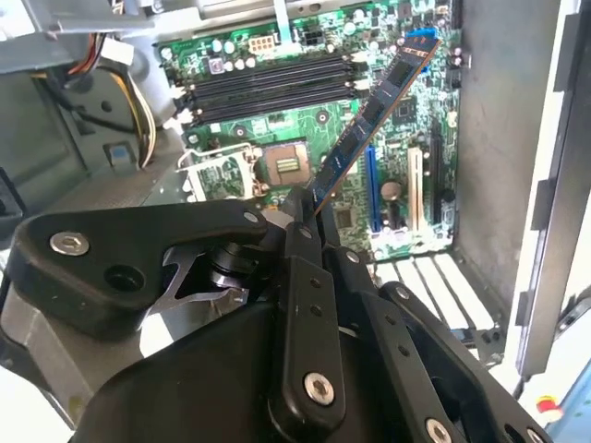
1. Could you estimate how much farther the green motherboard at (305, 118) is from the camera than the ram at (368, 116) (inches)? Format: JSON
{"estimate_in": 7.1}
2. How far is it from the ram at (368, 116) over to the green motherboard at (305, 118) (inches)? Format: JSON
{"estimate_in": 7.4}
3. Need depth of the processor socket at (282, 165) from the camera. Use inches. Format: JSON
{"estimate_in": 13.6}
